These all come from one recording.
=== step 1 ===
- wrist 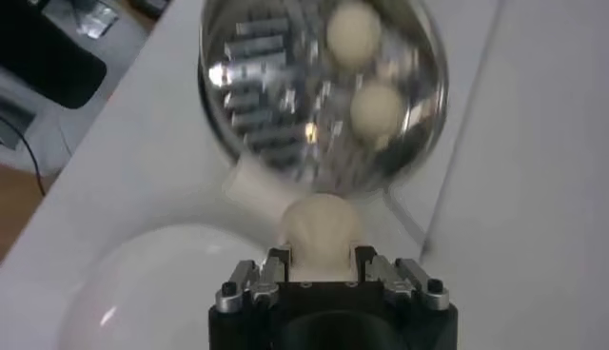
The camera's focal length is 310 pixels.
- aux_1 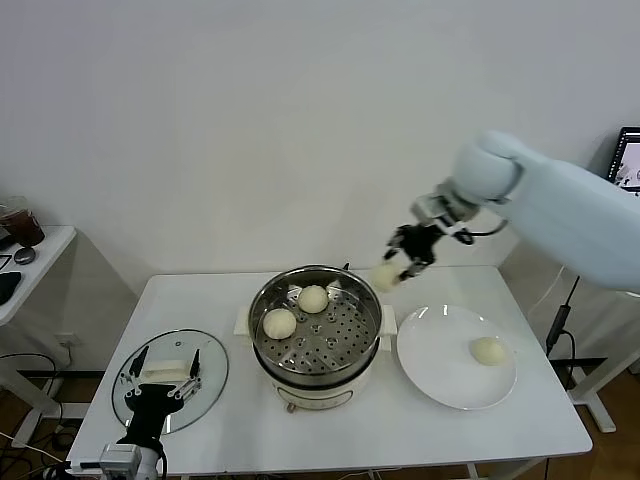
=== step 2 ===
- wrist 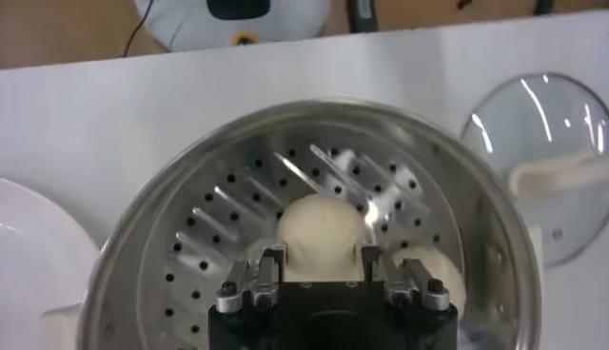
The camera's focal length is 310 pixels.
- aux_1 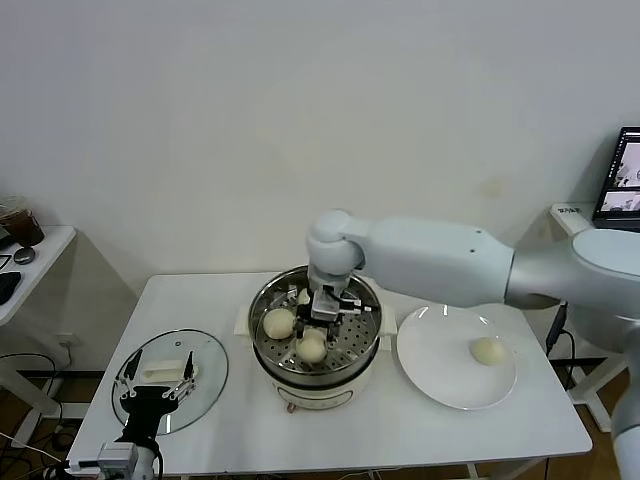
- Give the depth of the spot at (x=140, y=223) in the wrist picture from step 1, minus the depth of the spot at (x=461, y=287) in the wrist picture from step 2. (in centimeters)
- 20.3 cm
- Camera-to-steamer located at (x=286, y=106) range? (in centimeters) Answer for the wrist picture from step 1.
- 39.1 cm
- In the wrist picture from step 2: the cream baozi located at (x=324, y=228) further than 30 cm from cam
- No
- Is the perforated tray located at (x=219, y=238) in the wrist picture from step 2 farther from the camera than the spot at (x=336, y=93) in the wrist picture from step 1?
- No
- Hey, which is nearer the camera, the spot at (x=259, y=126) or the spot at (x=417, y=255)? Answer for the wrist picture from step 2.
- The spot at (x=259, y=126)
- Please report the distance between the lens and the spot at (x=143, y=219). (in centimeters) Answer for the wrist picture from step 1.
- 45.7 cm
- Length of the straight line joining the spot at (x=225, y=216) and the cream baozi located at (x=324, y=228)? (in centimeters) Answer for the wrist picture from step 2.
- 7.9 cm
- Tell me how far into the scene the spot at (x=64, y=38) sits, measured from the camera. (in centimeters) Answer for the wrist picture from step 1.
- 79.0 cm
